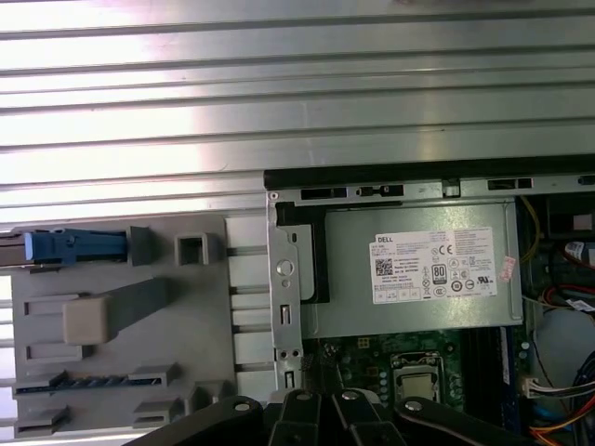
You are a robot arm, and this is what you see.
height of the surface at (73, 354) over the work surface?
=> 0.019 m
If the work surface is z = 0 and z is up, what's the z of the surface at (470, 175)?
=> 0.169 m
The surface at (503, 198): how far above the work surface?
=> 0.160 m
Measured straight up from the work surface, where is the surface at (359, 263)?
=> 0.159 m
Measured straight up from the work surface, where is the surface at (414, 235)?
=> 0.159 m
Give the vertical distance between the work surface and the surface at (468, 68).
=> 0.000 m
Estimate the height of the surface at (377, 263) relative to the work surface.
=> 0.159 m
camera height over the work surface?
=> 0.382 m
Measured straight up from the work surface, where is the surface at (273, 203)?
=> 0.168 m
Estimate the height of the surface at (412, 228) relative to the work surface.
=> 0.159 m
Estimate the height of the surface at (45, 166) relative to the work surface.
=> 0.000 m
